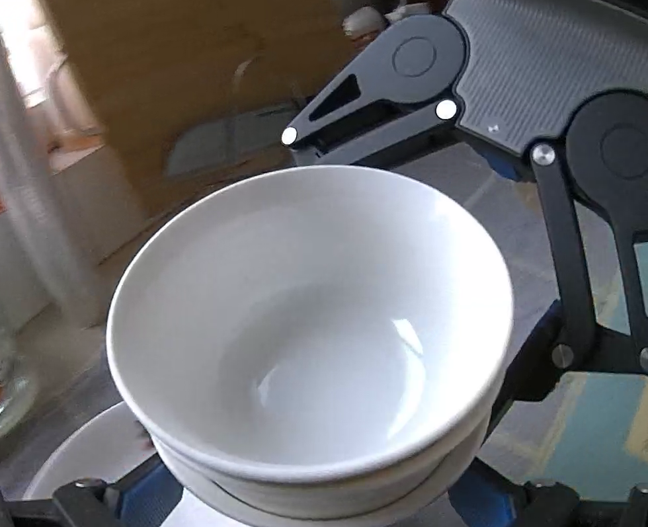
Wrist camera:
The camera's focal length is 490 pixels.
Q1. Length of the straight line joining the wooden board at (191, 79) and the point at (120, 496)? (in centimetres)
A1. 41.4

Q2. camera to the white plate at (85, 456) distance pls
(in centimetres)
A2. 23.4

Q3. Estimate how far the white plate at (85, 456) lies from the point at (34, 472) in the physical scene. (in centimetres)
A3. 7.9

Q4. The wooden board at (191, 79) — depth? (in centimetres)
A4. 43.5

Q5. dist the point at (69, 202) to the point at (295, 34)? (in centimetres)
A5. 30.2

Q6. Straight-line distance, the point at (498, 338) to the point at (474, 356)? (in centimetres)
A6. 1.5

Q7. Is the point at (34, 472) at a shallower depth than the point at (120, 496)?
A7. No

Q8. From where the camera stands, is the point at (295, 34) or the point at (474, 356) closer?
A8. point at (474, 356)

